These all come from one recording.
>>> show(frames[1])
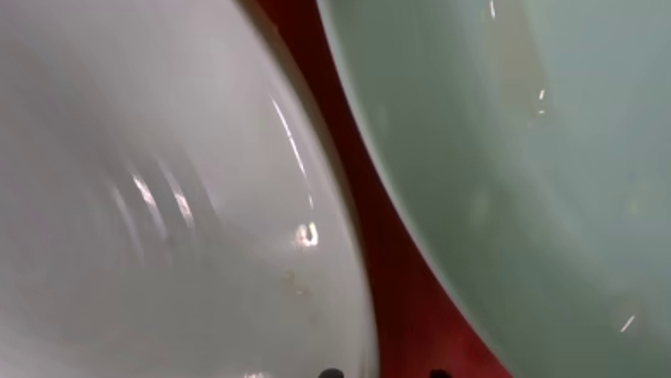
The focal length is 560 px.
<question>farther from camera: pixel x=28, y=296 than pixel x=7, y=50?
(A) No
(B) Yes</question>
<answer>(B) Yes</answer>
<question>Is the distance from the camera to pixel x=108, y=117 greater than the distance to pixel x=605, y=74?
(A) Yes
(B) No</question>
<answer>(A) Yes</answer>
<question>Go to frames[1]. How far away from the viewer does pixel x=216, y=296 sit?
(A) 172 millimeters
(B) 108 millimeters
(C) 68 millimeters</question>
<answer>(B) 108 millimeters</answer>
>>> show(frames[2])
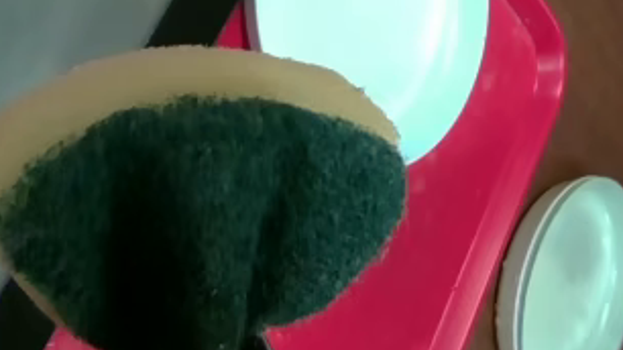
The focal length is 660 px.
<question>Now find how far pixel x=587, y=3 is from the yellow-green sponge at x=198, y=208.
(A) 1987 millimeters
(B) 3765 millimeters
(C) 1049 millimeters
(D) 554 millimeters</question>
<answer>(D) 554 millimeters</answer>
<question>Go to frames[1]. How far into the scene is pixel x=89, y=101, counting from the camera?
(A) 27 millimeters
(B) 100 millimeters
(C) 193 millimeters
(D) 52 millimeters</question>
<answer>(B) 100 millimeters</answer>
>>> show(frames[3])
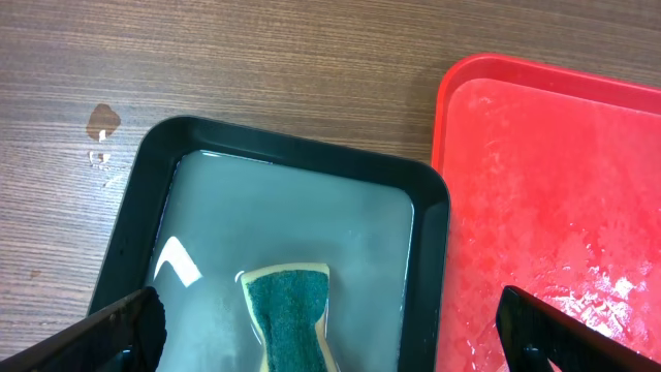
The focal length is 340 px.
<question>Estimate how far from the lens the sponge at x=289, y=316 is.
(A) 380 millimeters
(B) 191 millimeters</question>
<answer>(B) 191 millimeters</answer>
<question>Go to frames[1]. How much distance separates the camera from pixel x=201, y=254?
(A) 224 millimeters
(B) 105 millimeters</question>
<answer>(B) 105 millimeters</answer>
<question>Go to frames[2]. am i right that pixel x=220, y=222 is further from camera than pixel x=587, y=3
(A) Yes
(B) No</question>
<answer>(B) No</answer>
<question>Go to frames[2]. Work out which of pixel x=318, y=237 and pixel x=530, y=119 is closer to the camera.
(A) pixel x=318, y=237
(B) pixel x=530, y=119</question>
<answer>(A) pixel x=318, y=237</answer>
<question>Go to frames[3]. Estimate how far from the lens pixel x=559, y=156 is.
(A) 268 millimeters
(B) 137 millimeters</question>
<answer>(A) 268 millimeters</answer>
